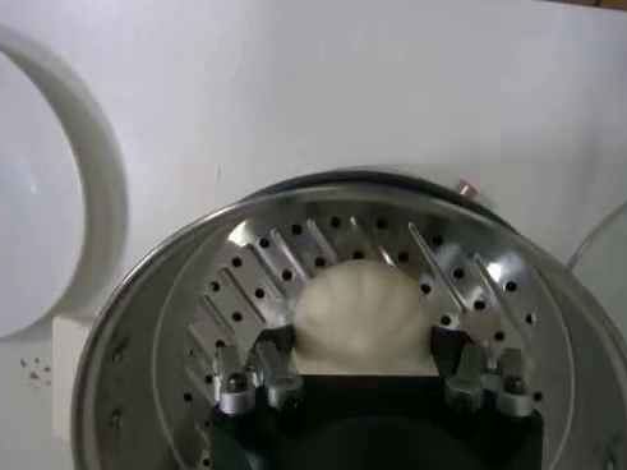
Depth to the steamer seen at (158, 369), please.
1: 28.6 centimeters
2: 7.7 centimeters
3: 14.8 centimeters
1: 28.6 centimeters
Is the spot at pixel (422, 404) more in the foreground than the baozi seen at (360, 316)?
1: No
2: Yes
2: Yes
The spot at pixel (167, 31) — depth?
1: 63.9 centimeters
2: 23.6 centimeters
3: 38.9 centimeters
3: 38.9 centimeters
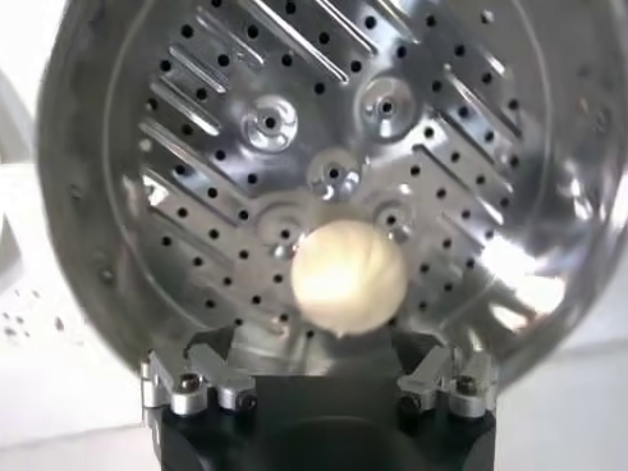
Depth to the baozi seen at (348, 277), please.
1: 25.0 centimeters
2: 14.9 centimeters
1: 25.0 centimeters
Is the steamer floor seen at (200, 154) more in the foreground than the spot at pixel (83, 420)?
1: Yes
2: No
1: Yes
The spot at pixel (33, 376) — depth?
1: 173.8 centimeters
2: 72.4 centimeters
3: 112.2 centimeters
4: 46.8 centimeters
4: 46.8 centimeters
